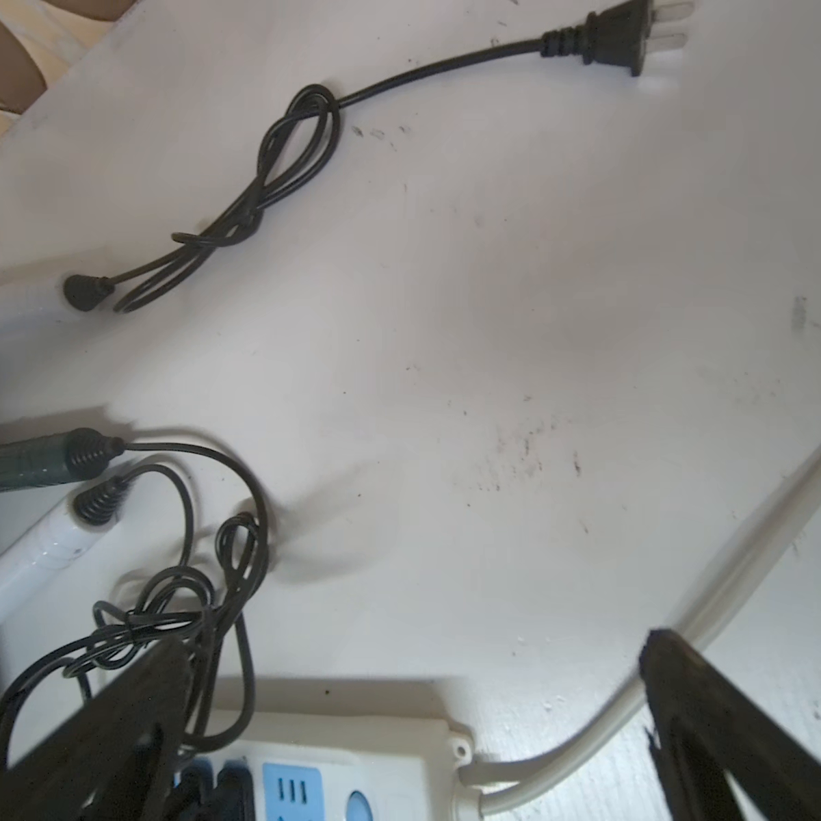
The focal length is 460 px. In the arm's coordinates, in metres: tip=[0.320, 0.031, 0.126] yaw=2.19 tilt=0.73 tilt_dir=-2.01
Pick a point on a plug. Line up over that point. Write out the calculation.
Plug: at (614, 38)
Going straight down, the gripper lands at: (518, 567)
Offset right in the picture ≈ 0.050 m
Offset up in the picture ≈ 0.206 m
Picture right, in the arm's axes = (cos(yaw), sin(yaw)) = (cos(2.19), sin(2.19)) = (-0.580, 0.814)
Picture up, in the arm's axes = (-sin(yaw), cos(yaw)) = (-0.814, -0.580)
Move = offset right × picture right + offset up × picture up = 0.050 × (-0.580, 0.814) + 0.206 × (-0.814, -0.580) = (-0.197, -0.079) m
Goal = tip + move = (0.320, 0.031) + (-0.197, -0.079) = (0.123, -0.048) m
Distance to move = √((-0.197)² + (-0.079)²) = 0.212 m
Lined up already (within 0.02 m)? 0.212 ≥ 0.02, so no
